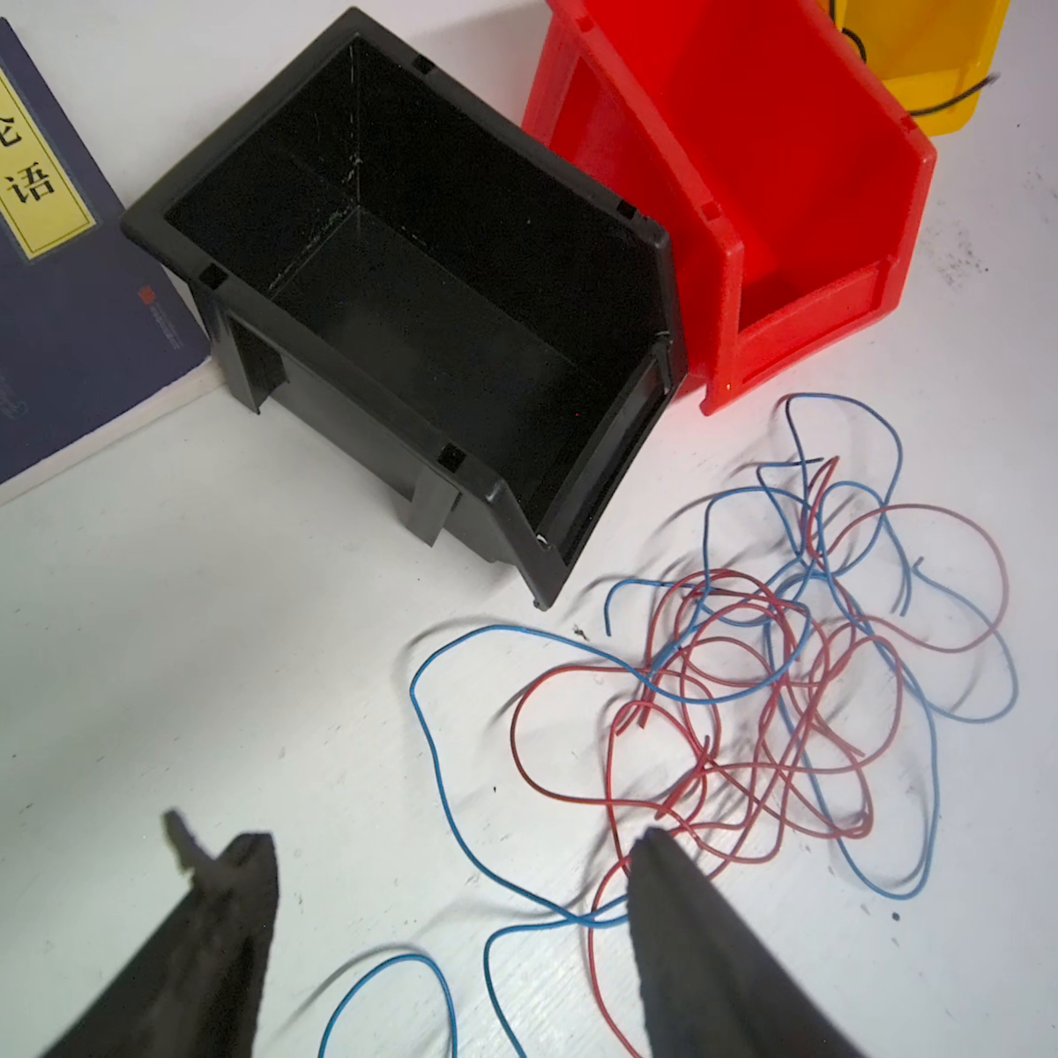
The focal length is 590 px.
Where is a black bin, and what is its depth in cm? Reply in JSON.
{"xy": [398, 274], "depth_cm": 27.5}
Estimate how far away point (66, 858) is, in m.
0.200
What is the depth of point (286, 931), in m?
0.204
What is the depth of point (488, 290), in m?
0.275
